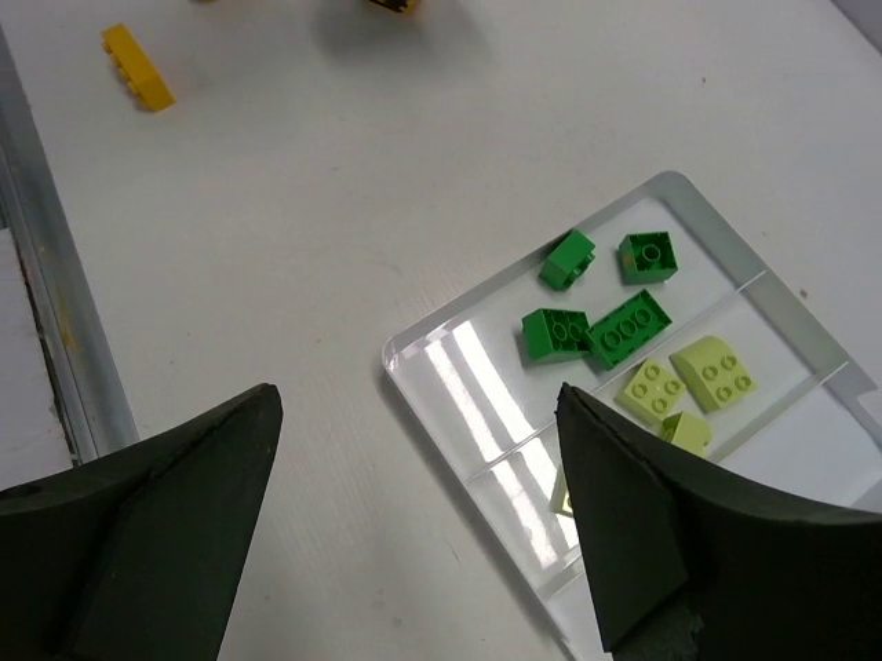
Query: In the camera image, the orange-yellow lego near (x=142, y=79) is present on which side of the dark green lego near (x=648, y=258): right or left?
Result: left
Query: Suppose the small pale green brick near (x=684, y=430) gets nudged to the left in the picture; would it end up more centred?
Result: yes
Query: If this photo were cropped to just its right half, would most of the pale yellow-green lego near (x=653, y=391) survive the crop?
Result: yes
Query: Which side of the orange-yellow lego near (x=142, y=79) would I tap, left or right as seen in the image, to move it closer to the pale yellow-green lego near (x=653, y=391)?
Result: left
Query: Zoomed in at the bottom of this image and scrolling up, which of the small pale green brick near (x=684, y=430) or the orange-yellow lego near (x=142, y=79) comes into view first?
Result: the small pale green brick
